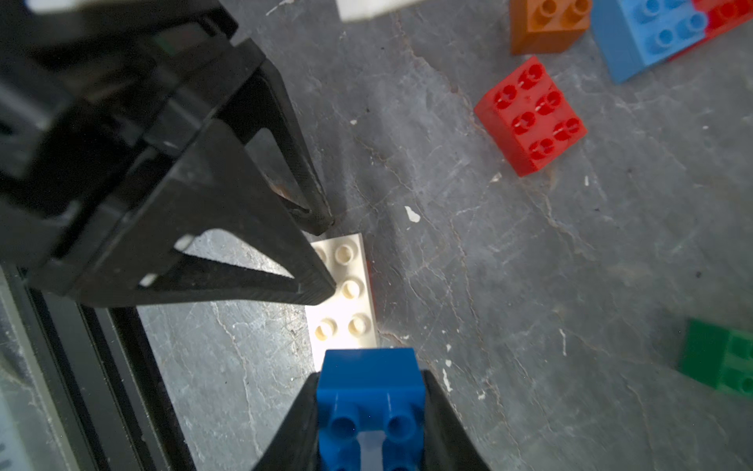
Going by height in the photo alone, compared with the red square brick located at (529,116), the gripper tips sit lower.
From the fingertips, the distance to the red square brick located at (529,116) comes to 0.143m.
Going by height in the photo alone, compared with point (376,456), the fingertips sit higher.
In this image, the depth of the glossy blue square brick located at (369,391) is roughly 0.077m.
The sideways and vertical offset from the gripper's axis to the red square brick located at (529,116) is 0.083m to the right and 0.078m up.
